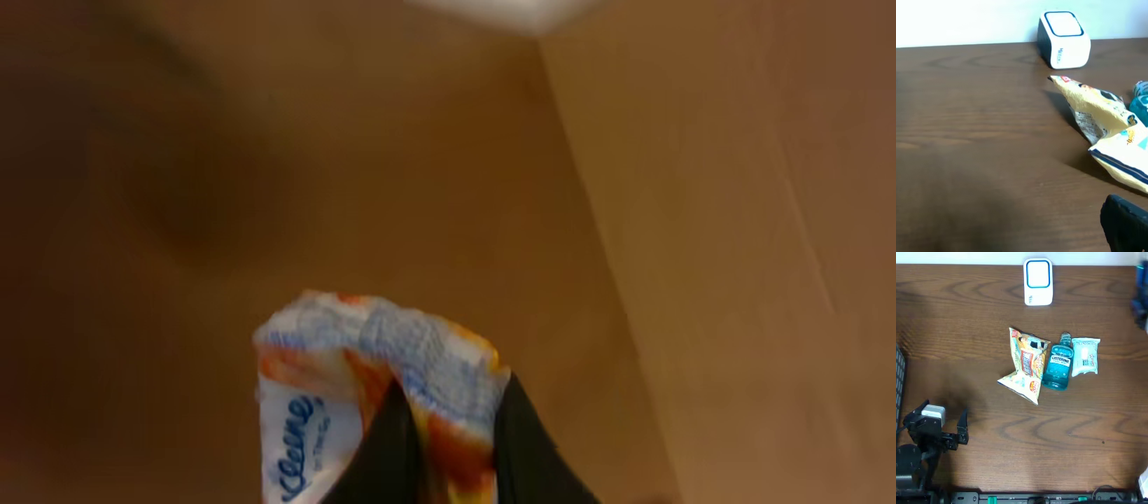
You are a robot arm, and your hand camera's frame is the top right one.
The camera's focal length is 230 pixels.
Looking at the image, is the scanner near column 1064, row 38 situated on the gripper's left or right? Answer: Should be right.
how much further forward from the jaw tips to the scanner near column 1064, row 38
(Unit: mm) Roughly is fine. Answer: The scanner near column 1064, row 38 is 417 mm ahead.
